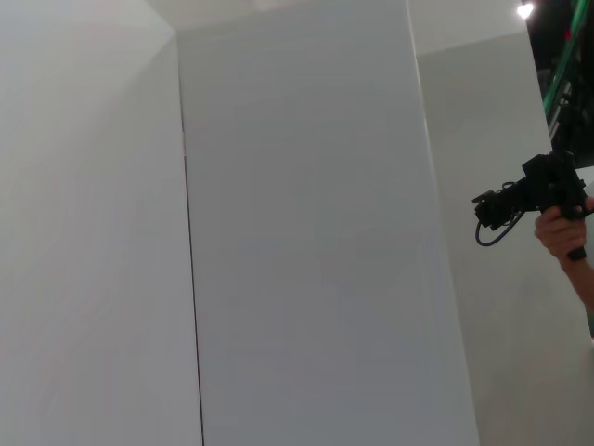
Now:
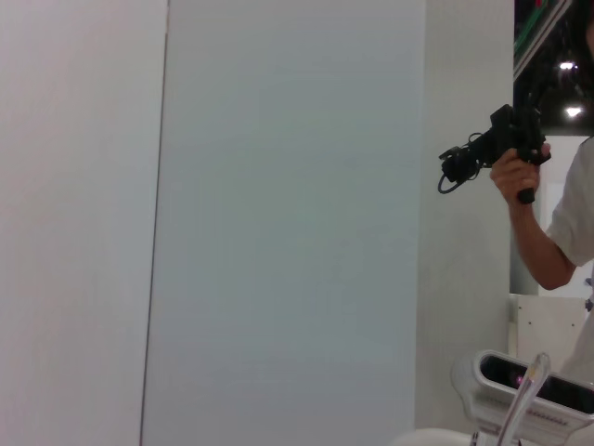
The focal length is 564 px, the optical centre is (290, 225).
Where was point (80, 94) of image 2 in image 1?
[109, 239]
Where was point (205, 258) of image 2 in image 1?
[251, 369]
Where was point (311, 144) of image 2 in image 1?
[335, 240]
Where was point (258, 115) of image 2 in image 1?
[281, 221]
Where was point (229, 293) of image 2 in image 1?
[279, 401]
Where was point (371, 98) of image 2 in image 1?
[386, 186]
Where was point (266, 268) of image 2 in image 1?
[312, 371]
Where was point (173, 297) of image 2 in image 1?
[225, 414]
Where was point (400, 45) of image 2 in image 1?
[405, 131]
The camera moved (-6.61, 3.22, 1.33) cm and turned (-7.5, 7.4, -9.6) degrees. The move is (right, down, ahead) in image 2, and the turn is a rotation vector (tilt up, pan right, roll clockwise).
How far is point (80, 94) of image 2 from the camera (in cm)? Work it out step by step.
Same point in image 1: (109, 239)
Lens distortion: small
Without the rotation = (109, 239) rotated by (7.5, -7.4, 9.6) degrees = (29, 125)
Parallax in x = 29 − 80 = -51 px
Pixels from centre = 29 − 290 = -261 px
Depth = (focal length × move right − pixels from centre × move ahead) / parallax = (564 × (-6.61) − (-261) × 1.33) / (-51) = (-3728.04 − (-347.13)) / (-51) = -3380.91 / (-51) = 66.3 cm
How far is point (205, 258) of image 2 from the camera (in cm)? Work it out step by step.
Same point in image 1: (251, 369)
Lens distortion: small
Without the rotation = (251, 369) rotated by (7.5, -7.4, 9.6) degrees = (161, 280)
Parallax in x = 161 − 205 = -44 px
Pixels from centre = 161 − 290 = -129 px
Depth = (focal length × move right − pixels from centre × move ahead) / parallax = (564 × (-6.61) − (-129) × 1.33) / (-44) = (-3728.04 − (-171.57)) / (-44) = -3556.47 / (-44) = 80.8 cm
